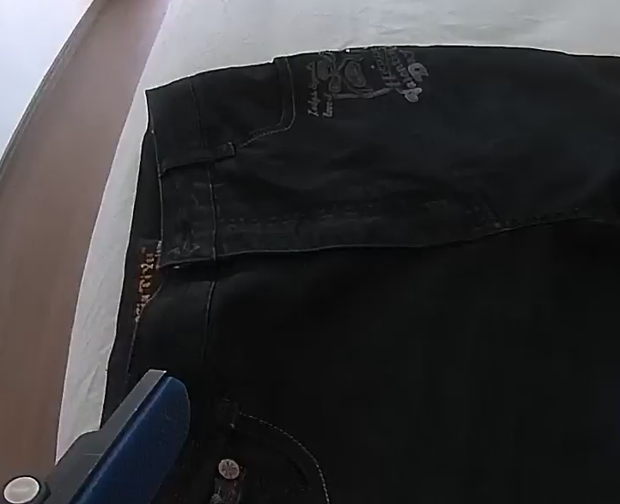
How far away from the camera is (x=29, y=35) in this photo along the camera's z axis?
1.666 m

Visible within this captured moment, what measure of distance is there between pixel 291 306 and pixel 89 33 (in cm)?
221.6

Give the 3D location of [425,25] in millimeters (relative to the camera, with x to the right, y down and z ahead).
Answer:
(141, -291, 626)

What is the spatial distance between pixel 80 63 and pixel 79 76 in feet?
0.359

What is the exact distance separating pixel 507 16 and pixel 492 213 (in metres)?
0.402

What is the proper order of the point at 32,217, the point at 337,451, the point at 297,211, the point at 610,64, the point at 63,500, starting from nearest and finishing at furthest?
the point at 63,500 → the point at 337,451 → the point at 297,211 → the point at 610,64 → the point at 32,217

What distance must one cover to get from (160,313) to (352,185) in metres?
0.178

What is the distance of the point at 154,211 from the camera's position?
433 mm

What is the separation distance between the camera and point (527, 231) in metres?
0.389

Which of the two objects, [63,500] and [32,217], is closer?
[63,500]

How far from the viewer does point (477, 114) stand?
455 mm

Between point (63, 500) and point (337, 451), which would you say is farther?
point (337, 451)

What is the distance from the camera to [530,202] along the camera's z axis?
0.395m

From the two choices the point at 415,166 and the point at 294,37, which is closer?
the point at 415,166

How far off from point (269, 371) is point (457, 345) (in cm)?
12.6

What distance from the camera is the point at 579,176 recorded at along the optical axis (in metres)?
0.407

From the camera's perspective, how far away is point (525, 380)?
0.325 metres

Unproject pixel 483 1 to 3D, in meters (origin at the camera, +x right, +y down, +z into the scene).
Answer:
(0.238, -0.360, 0.669)

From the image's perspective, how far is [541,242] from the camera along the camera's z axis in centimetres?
38.3

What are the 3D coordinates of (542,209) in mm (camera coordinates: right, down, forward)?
(184, -33, 392)

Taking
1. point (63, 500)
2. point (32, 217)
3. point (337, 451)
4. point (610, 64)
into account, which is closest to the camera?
point (63, 500)

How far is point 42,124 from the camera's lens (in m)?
1.736

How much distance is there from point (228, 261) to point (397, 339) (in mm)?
134
